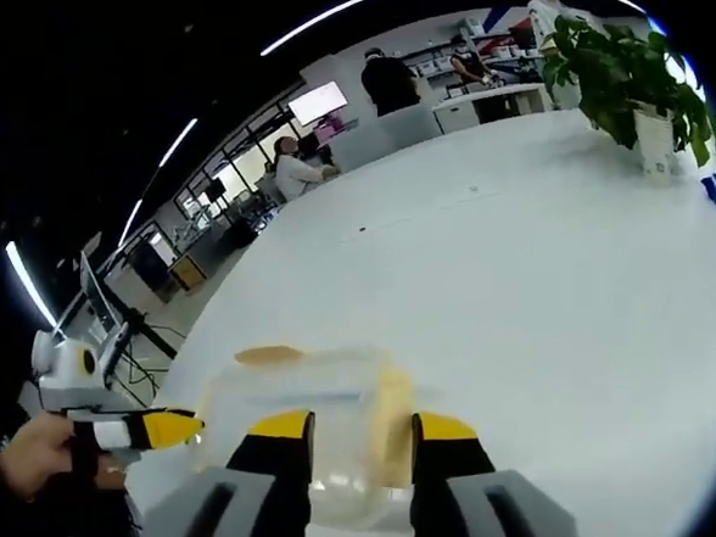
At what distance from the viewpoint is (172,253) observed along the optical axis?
4750 mm

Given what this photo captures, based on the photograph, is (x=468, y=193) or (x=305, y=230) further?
(x=305, y=230)

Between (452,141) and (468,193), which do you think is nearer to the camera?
(468,193)

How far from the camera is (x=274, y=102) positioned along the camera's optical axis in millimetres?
4284

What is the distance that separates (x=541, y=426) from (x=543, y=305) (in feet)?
0.34

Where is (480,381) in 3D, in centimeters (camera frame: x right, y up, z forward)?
(8.8, -8.0, 15.6)

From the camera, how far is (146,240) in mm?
4324

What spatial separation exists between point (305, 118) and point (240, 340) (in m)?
2.66

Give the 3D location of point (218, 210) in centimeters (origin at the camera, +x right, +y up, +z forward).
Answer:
(-283.3, 124.2, 460.1)

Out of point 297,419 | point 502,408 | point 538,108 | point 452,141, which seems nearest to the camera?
point 297,419

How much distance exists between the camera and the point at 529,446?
10.1cm

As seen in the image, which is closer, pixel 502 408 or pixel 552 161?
pixel 502 408

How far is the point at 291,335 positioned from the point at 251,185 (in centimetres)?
565.4

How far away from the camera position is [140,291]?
162.73 inches

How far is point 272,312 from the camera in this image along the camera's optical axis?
0.39 meters

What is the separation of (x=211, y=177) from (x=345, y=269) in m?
6.06

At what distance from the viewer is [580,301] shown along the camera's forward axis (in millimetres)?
152

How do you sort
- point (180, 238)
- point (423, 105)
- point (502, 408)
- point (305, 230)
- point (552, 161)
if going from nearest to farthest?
1. point (502, 408)
2. point (552, 161)
3. point (305, 230)
4. point (423, 105)
5. point (180, 238)

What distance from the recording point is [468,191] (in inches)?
15.29

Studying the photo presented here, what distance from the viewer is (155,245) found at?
175.76 inches

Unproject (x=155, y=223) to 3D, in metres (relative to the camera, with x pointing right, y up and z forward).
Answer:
(-4.649, 1.151, 4.489)

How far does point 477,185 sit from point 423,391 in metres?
0.36

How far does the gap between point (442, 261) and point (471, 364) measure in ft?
0.46
